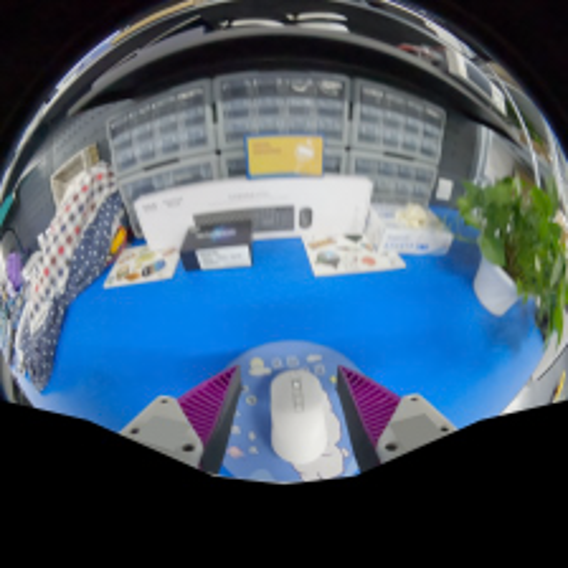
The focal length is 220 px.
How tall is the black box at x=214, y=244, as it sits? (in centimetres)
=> approximately 5.3 centimetres
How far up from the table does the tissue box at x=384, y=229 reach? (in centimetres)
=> approximately 6.9 centimetres
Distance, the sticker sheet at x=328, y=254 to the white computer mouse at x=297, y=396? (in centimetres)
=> approximately 30.3 centimetres
